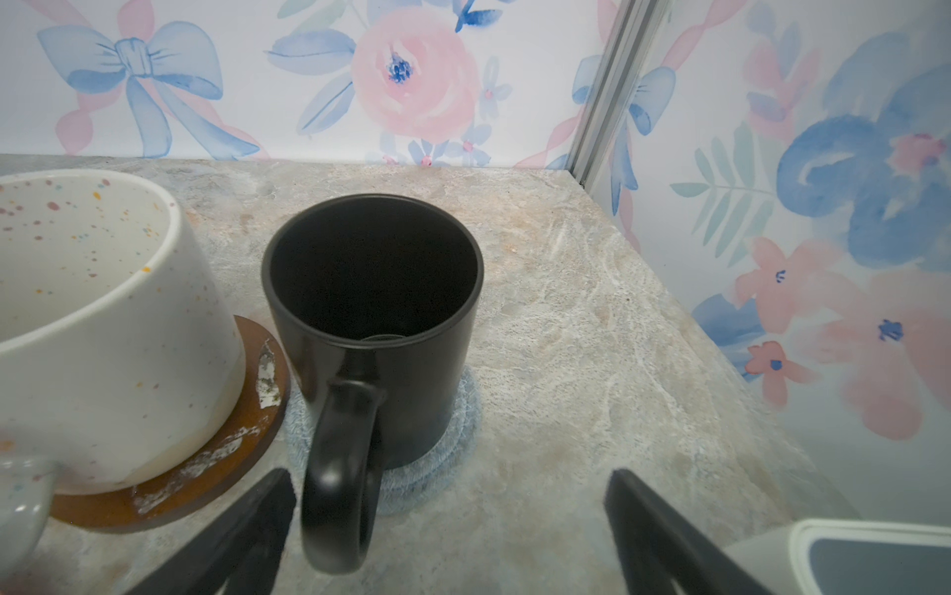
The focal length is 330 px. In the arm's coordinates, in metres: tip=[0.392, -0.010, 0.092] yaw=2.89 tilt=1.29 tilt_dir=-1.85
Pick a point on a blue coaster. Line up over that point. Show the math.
Blue coaster: pixel (414, 482)
Going straight down, the gripper lands at: (426, 558)
Gap right in the image ≈ -0.007 m
Gap up in the image ≈ 0.028 m
Image right, in the arm's axes = (cos(yaw), sin(yaw)) = (cos(2.89), sin(2.89)) = (-0.969, 0.249)
Image up, in the arm's axes = (-sin(yaw), cos(yaw)) = (-0.249, -0.969)
Move = gap right × image right + gap up × image up = -0.007 × (-0.969, 0.249) + 0.028 × (-0.249, -0.969) = (0.000, -0.029) m
Goal = tip + move = (0.392, -0.010) + (0.000, -0.029) = (0.392, -0.039) m
Distance to move = √(0.000² + (-0.029)²) = 0.029 m
Lined up to begin with (within 0.02 m)? 0.029 ≥ 0.02, so no
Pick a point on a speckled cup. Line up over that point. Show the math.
Speckled cup: pixel (124, 350)
Going straight down, the gripper lands at: (426, 558)
Gap right in the image ≈ -0.097 m
Gap up in the image ≈ 0.029 m
Image right, in the arm's axes = (cos(yaw), sin(yaw)) = (cos(2.89), sin(2.89)) = (-0.969, 0.249)
Image up, in the arm's axes = (-sin(yaw), cos(yaw)) = (-0.249, -0.969)
Move = gap right × image right + gap up × image up = -0.097 × (-0.969, 0.249) + 0.029 × (-0.249, -0.969) = (0.087, -0.052) m
Goal = tip + move = (0.392, -0.010) + (0.087, -0.052) = (0.479, -0.062) m
Distance to move = √(0.087² + (-0.052)²) = 0.101 m
Lined up to begin with (within 0.02 m)? 0.101 ≥ 0.02, so no
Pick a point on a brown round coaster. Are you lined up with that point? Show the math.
Brown round coaster: pixel (133, 509)
Going straight down, the gripper lands at: (426, 558)
Gap right in the image ≈ -0.124 m
Gap up in the image ≈ 0.012 m
Image right, in the arm's axes = (cos(yaw), sin(yaw)) = (cos(2.89), sin(2.89)) = (-0.969, 0.249)
Image up, in the arm's axes = (-sin(yaw), cos(yaw)) = (-0.249, -0.969)
Move = gap right × image right + gap up × image up = -0.124 × (-0.969, 0.249) + 0.012 × (-0.249, -0.969) = (0.117, -0.043) m
Goal = tip + move = (0.392, -0.010) + (0.117, -0.043) = (0.509, -0.053) m
Distance to move = √(0.117² + (-0.043)²) = 0.125 m
Lined up (within 0.02 m)? 0.125 ≥ 0.02, so no
